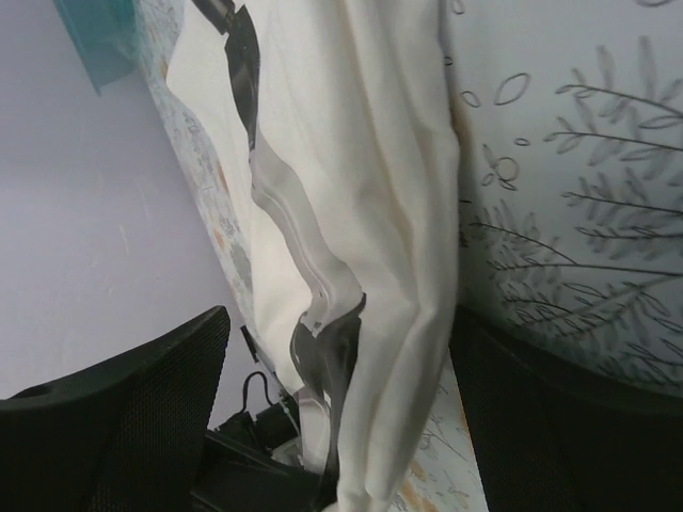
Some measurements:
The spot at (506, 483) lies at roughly 9.7 centimeters from the camera.
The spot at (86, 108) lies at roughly 72.3 centimeters from the camera.
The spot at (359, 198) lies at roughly 11.8 centimeters from the camera.
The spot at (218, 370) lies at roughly 13.7 centimeters from the camera.
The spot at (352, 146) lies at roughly 11.1 centimeters from the camera.
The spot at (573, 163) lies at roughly 8.7 centimeters from the camera.
